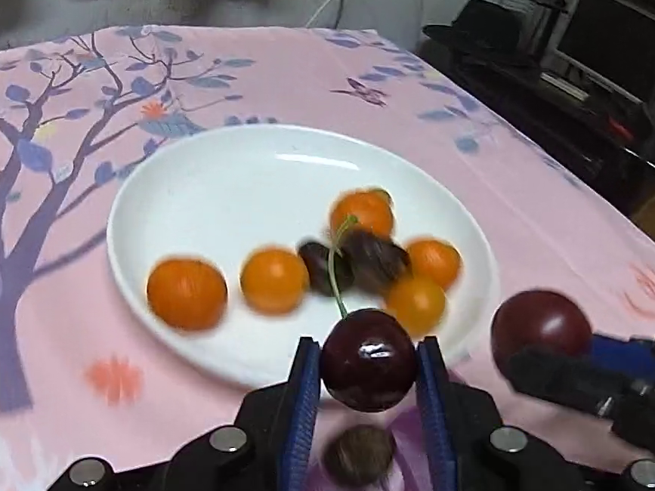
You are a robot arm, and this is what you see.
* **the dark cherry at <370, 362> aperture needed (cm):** 2.7
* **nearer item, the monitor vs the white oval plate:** white oval plate
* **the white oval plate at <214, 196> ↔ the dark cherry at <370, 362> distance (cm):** 25.1
